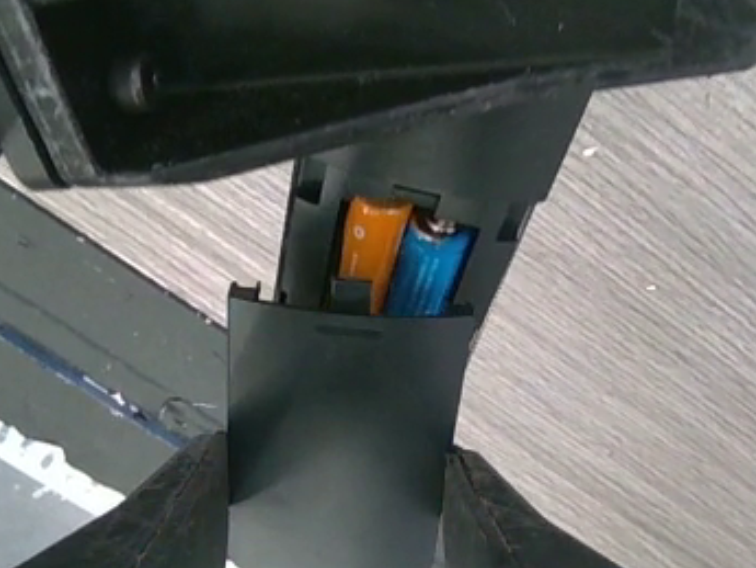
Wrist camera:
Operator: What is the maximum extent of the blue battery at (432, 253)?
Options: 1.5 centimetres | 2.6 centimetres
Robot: 1.5 centimetres
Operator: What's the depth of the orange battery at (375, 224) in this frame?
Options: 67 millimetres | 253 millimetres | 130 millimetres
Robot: 130 millimetres
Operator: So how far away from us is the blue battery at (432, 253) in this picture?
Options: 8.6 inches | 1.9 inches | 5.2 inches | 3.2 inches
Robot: 5.2 inches
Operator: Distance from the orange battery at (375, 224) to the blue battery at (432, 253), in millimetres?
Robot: 10 millimetres
